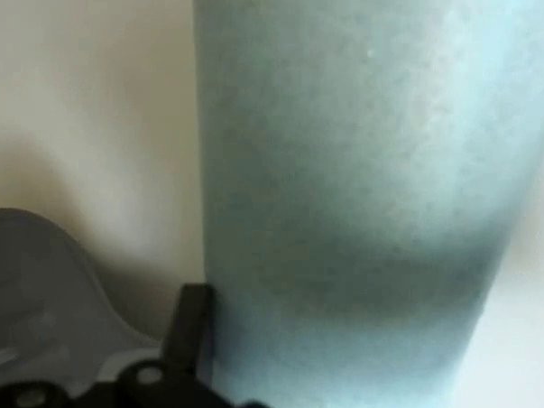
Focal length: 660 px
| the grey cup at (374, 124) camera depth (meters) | 0.114 |
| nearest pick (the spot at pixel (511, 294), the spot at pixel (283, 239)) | spot at pixel (283, 239) |
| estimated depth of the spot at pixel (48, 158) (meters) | 0.244 |
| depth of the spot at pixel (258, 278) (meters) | 0.138 |
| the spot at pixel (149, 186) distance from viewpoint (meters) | 0.228 |
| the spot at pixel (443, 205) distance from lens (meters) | 0.122 |
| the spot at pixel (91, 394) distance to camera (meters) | 0.116 |
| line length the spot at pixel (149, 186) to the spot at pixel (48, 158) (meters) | 0.044 |
